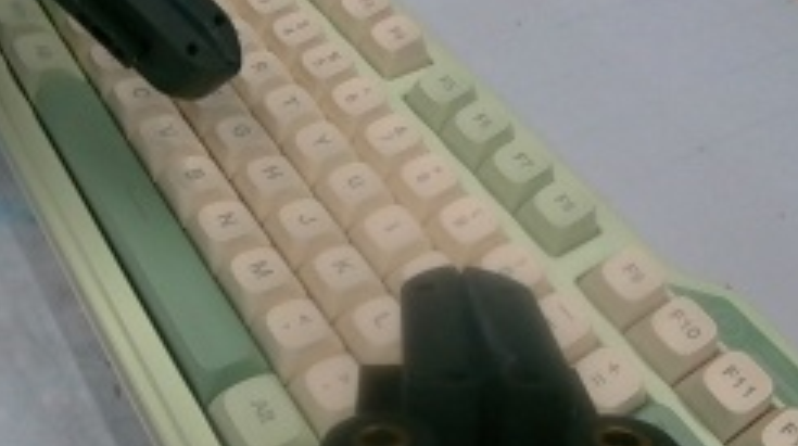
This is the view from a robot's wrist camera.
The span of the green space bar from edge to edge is 0.017 metres.
